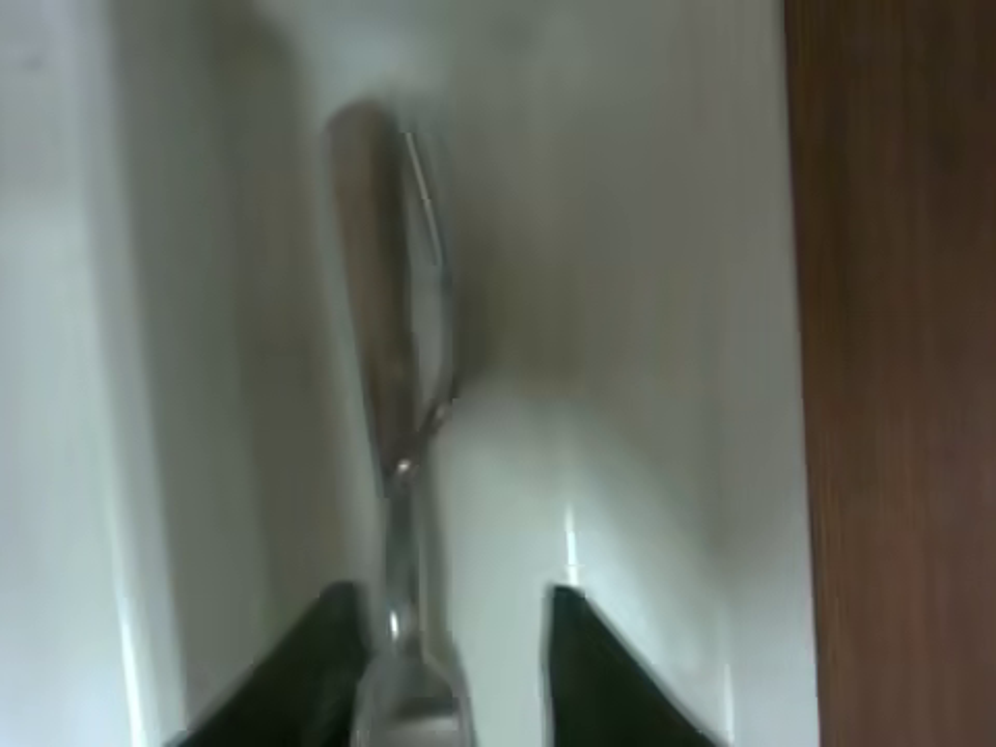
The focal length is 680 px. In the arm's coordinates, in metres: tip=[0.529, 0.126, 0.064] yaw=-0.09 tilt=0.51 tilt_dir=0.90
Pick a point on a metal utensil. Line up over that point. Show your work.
Metal utensil: pixel (386, 312)
Going straight down, the gripper lands at: (368, 521)
Gap right in the picture ≈ 0.004 m
Gap up in the picture ≈ 0.048 m
Picture right, in the arm's axes = (cos(yaw), sin(yaw)) = (cos(-0.09), sin(-0.09)) = (0.996, -0.090)
Picture up, in the arm's axes = (-sin(yaw), cos(yaw)) = (0.090, 0.996)
Move = gap right * picture right + gap up * picture up = 0.004 * (0.996, -0.090) + 0.048 * (0.090, 0.996) = (0.008, 0.047) m
New position = tip + move = (0.529, 0.126) + (0.008, 0.047) = (0.537, 0.173) m
Distance to move = sqrt(0.008^2 + 0.047^2) = 0.048 m
Lined up before the move (within 0.02 m)? 0.048 >= 0.02, so no
